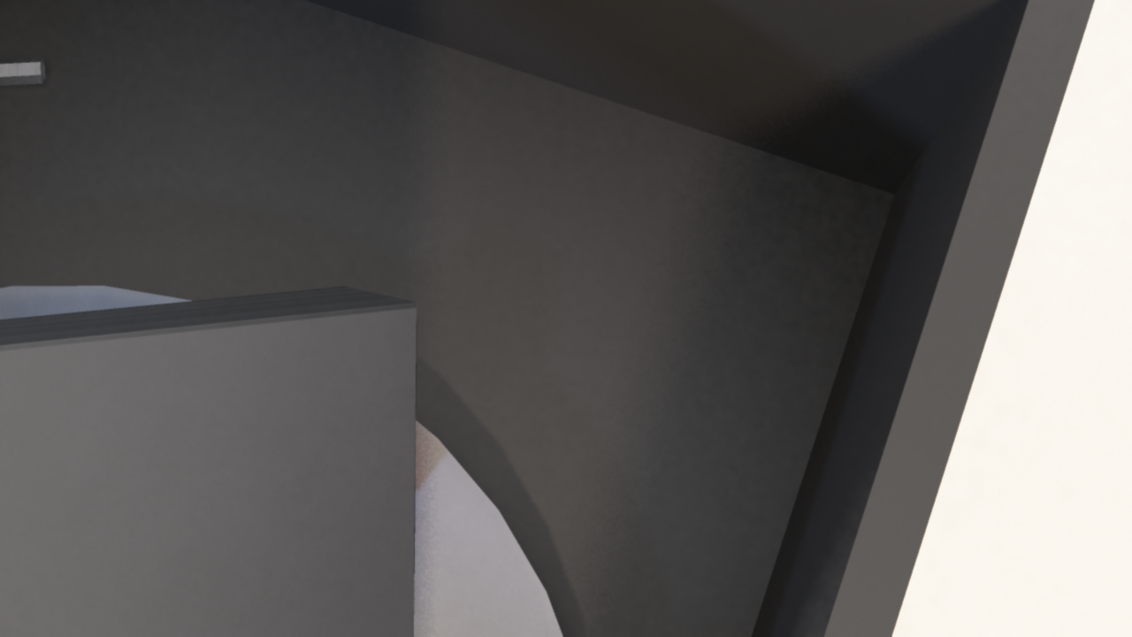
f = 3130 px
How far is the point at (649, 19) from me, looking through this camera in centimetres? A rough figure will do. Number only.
66

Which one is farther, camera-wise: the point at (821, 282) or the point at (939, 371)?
point at (821, 282)

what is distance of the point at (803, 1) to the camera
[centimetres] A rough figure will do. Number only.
60

